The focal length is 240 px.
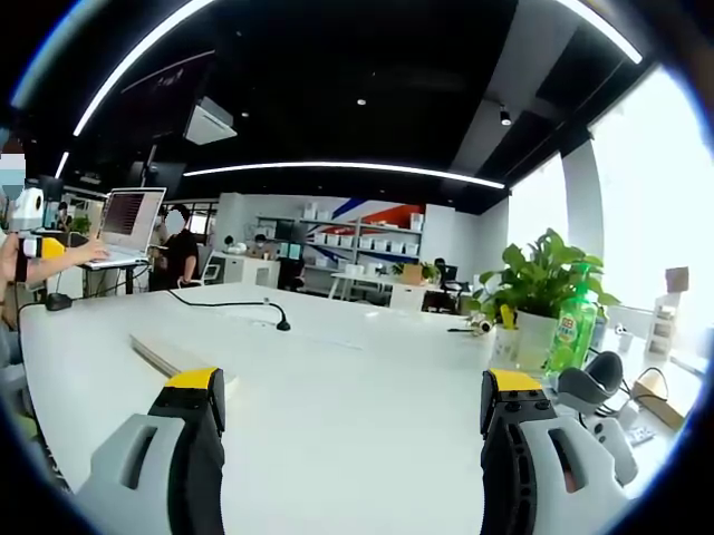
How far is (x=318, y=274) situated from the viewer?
5490mm

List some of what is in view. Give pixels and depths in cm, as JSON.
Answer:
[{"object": "white table", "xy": [368, 435], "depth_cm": 22.2}]

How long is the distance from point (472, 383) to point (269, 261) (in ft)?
13.183

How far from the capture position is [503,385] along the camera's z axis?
82 mm

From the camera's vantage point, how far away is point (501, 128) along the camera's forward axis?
6.772 ft

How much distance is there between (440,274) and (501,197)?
2434 millimetres

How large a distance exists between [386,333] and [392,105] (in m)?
2.844

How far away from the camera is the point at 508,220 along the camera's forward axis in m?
3.572

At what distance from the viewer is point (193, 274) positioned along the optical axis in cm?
180.3

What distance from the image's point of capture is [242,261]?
3291 millimetres

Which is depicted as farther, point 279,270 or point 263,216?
point 263,216

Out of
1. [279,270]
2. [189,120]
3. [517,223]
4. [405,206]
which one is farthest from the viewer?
[405,206]

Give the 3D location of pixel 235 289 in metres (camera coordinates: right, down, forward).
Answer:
(-0.554, 0.105, 1.001)

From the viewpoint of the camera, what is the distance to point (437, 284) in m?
2.943

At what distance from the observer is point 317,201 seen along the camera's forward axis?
5.546m

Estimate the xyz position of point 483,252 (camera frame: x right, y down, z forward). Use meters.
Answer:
(2.789, -0.311, 4.528)

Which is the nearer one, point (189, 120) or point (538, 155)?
point (189, 120)

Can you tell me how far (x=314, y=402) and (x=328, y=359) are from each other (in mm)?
158
